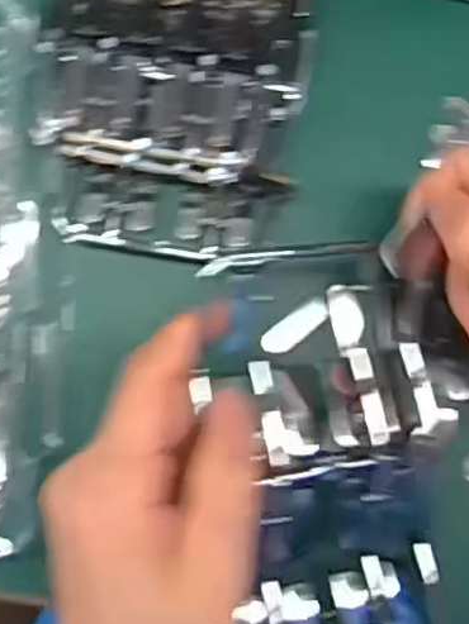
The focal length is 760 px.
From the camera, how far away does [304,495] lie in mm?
275

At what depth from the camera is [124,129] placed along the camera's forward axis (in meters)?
0.29

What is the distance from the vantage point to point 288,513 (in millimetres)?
274

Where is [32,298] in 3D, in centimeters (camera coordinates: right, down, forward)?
(-7.9, -0.7, 29.5)

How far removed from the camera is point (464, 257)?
228 millimetres

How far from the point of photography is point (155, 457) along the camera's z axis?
0.789 feet

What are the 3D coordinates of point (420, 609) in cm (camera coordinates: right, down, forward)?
(6.4, 9.9, 30.4)

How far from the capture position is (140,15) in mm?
294

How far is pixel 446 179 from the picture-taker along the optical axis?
24.7cm

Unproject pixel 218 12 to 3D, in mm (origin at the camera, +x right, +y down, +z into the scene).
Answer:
(-6, -119, 282)

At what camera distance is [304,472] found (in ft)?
0.89

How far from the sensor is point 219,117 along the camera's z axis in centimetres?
28.7
